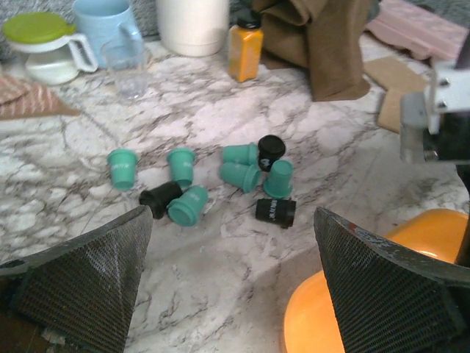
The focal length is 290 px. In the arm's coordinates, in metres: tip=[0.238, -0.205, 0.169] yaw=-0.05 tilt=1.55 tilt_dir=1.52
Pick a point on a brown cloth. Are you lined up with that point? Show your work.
Brown cloth: at (312, 34)
Where the gripper would land if lowered straight down: (211, 302)
Gap right in the image ≈ 0.140 m
Gap up in the image ≈ 0.382 m
Image right, in the arm's axes = (cos(yaw), sin(yaw)) = (cos(-0.05), sin(-0.05)) = (0.999, -0.050)
Image up, in the arm's axes = (-sin(yaw), cos(yaw)) = (0.050, 0.999)
Move = gap right * image right + gap up * image up = 0.140 * (0.999, -0.050) + 0.382 * (0.050, 0.999) = (0.159, 0.375) m
Target = tip + move = (0.238, -0.205) + (0.159, 0.375) = (0.397, 0.170) m
Distance to move = sqrt(0.159^2 + 0.375^2) = 0.407 m
Lined up (within 0.02 m)? 0.407 >= 0.02, so no
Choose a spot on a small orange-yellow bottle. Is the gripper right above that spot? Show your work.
Small orange-yellow bottle: at (245, 33)
Where the gripper would land if lowered straight down: (211, 302)
Gap right in the image ≈ 0.032 m
Gap up in the image ≈ 0.373 m
Image right, in the arm's axes = (cos(yaw), sin(yaw)) = (cos(-0.05), sin(-0.05)) = (0.999, -0.050)
Image up, in the arm's axes = (-sin(yaw), cos(yaw)) = (0.050, 0.999)
Move = gap right * image right + gap up * image up = 0.032 * (0.999, -0.050) + 0.373 * (0.050, 0.999) = (0.051, 0.371) m
Target = tip + move = (0.238, -0.205) + (0.051, 0.371) = (0.289, 0.166) m
Distance to move = sqrt(0.051^2 + 0.371^2) = 0.374 m
Lined up (within 0.02 m)? 0.374 >= 0.02, so no
